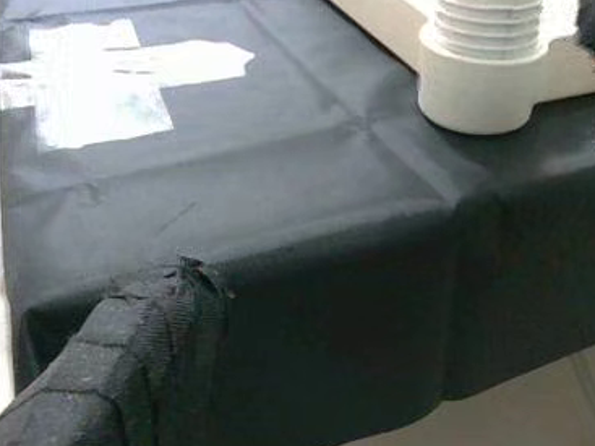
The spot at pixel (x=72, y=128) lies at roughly 28.0 cm from the camera.
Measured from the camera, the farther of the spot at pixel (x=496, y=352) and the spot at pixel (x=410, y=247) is the spot at pixel (x=496, y=352).
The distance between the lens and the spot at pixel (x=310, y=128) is 27.9 cm.
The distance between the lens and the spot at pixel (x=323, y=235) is 22.4 cm.
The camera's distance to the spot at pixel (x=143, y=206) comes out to 23.5 cm.
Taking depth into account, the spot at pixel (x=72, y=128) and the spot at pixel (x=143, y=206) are 6.7 cm apart.
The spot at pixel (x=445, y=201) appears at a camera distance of 23.7 cm.
